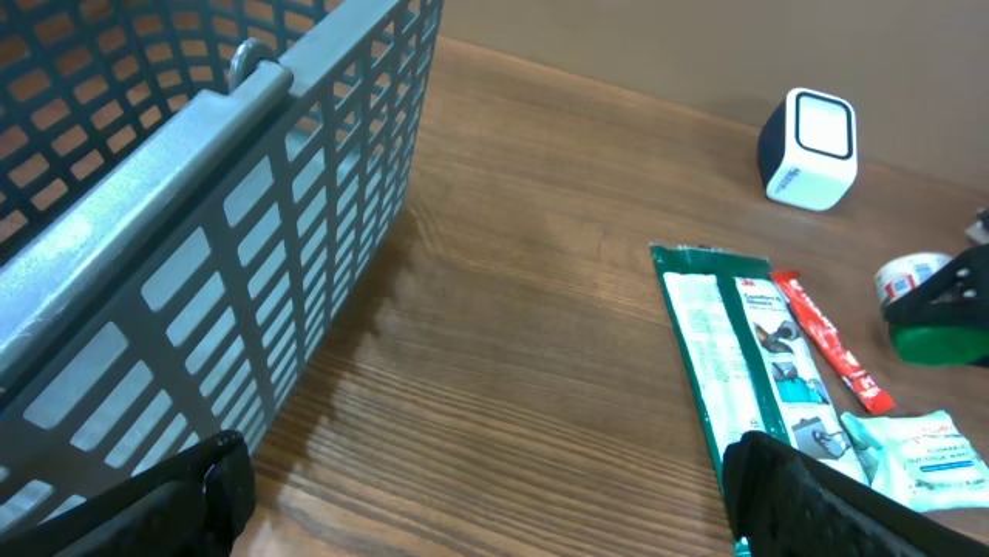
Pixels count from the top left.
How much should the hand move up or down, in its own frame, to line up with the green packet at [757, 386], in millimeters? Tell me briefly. Move the gripper 198 mm down.
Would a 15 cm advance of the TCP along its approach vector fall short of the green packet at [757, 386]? yes
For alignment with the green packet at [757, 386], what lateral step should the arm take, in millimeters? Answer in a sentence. The sideways correction needed to align the end effector with the green packet at [757, 386] is 225 mm right.
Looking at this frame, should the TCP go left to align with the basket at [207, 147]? yes
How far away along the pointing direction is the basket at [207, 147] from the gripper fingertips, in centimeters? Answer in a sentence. The along-axis distance from the fingertips to the basket at [207, 147] works out to 6.2 cm.
